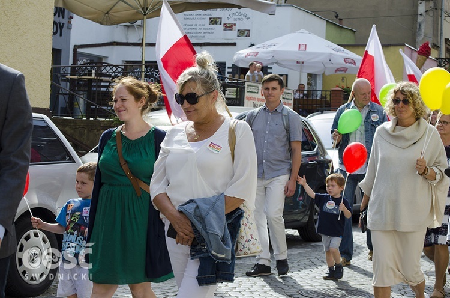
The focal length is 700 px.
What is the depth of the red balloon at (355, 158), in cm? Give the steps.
Edges: (353, 142), (353, 173)
True span ≈ 35.2 cm
Apparent span = 173 - 142 = 31 px
Depth = focal length × true span / apparent span = 700 × 35.2 / 31 = 794.8 cm
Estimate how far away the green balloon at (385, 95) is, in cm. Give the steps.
Edges: (394, 82), (382, 106)
True span ≈ 33.0 cm
Apparent span = √((394 - 382)² + (106 - 82)²) = 27 px
Depth = focal length × true span / apparent span = 700 × 33.0 / 27 = 855.6 cm
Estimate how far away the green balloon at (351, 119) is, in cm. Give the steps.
Edges: (349, 108), (349, 133)
True span ≈ 29.5 cm
Apparent span = 133 - 108 = 25 px
Depth = focal length × true span / apparent span = 700 × 29.5 / 25 = 826.0 cm
